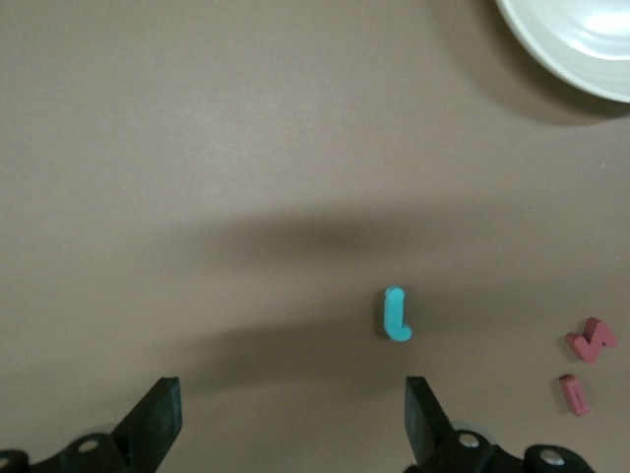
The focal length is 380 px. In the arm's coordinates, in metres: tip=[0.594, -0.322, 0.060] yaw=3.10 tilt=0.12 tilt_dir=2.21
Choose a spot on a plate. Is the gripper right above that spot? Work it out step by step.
Plate: at (578, 38)
Going straight down, the gripper lands at: (292, 323)
Error right in the image: about 0.164 m
Error up in the image: about 0.161 m
Image right, in the arm's axes = (cos(yaw), sin(yaw)) = (cos(3.10), sin(3.10)) = (-0.999, 0.042)
Image up, in the arm's axes = (-sin(yaw), cos(yaw)) = (-0.042, -0.999)
Move = error right * image right + error up * image up = 0.164 * (-0.999, 0.042) + 0.161 * (-0.042, -0.999) = (-0.171, -0.154) m
New position = tip + move = (0.594, -0.322) + (-0.171, -0.154) = (0.423, -0.476) m
Length of the move = sqrt((-0.171)^2 + (-0.154)^2) = 0.230 m
Lined up (within 0.02 m)? 0.230 >= 0.02, so no
